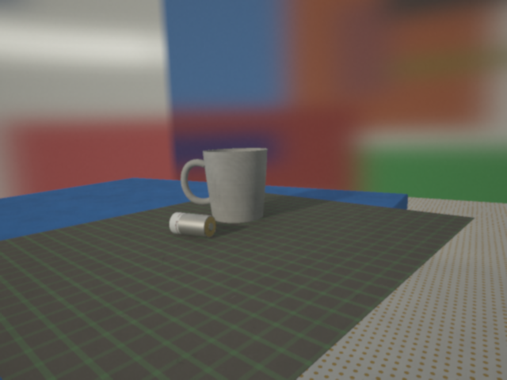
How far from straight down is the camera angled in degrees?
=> 81
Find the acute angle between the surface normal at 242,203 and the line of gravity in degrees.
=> 84
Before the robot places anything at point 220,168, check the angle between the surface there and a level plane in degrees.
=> 85
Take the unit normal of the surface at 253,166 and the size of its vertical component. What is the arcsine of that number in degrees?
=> 5
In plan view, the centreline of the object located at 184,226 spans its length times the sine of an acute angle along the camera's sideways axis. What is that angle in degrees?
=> 62
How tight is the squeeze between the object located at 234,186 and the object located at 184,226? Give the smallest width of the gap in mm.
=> 51
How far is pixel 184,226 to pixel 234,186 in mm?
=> 88
